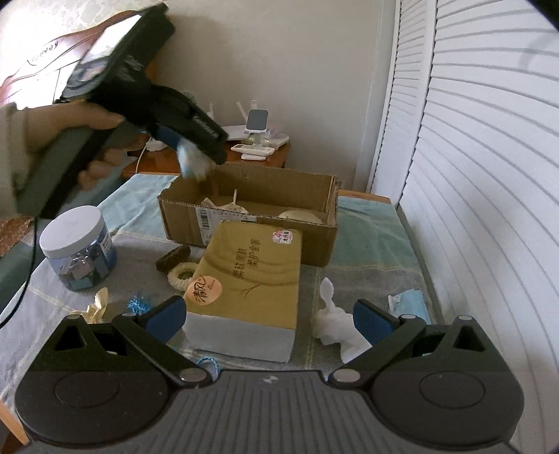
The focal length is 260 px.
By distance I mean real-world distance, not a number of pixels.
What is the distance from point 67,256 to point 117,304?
8.3cm

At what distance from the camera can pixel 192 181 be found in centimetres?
39.4

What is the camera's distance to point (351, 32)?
2.168ft

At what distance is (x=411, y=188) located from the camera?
1.445 feet

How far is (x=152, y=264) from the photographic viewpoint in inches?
12.25

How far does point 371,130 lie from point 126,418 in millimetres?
1013

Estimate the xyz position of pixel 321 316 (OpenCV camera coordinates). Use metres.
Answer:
(0.044, 0.069, 0.225)

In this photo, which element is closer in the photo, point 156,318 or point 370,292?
point 156,318

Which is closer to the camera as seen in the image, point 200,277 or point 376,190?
point 200,277

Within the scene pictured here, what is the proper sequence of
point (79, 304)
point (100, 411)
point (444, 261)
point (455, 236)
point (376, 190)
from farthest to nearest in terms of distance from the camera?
point (376, 190)
point (444, 261)
point (455, 236)
point (79, 304)
point (100, 411)

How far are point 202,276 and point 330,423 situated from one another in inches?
7.61

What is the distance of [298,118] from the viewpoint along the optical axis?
89.8 cm

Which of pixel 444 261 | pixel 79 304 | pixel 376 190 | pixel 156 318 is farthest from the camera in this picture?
pixel 376 190

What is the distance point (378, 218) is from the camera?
42.0 centimetres

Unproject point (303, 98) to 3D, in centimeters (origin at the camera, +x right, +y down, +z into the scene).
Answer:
(11.6, -52.1, 84.9)

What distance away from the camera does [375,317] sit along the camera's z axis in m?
0.10

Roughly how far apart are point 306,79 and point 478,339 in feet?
3.17

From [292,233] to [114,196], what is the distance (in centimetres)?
39.1

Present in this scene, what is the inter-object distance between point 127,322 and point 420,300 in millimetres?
241

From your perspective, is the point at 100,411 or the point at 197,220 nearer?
the point at 100,411

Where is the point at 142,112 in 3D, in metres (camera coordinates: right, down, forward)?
(-0.102, -0.101, 0.169)

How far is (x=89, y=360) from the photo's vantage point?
52 mm

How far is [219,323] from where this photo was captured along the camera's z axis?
0.19 meters
